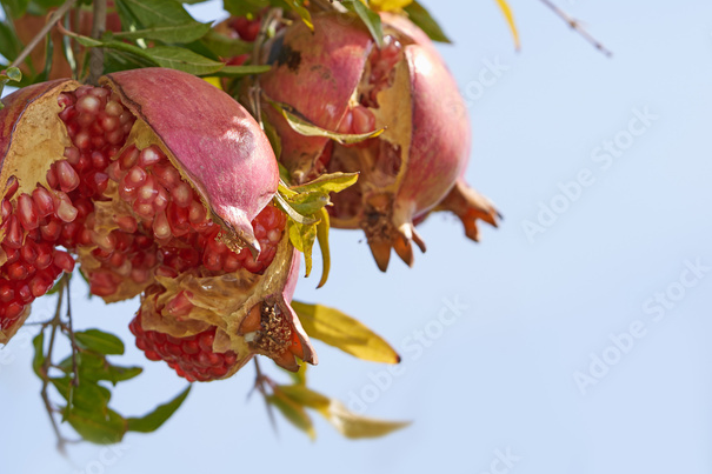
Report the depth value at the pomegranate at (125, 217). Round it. 23 in.
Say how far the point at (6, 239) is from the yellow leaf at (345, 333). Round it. 6 in.
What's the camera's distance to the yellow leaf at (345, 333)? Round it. 26 in.
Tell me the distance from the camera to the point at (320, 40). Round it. 24 in.
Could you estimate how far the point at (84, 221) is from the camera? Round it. 23 in.
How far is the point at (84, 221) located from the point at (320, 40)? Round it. 4 in.
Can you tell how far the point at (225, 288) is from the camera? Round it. 23 in.
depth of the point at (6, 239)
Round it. 22 in.
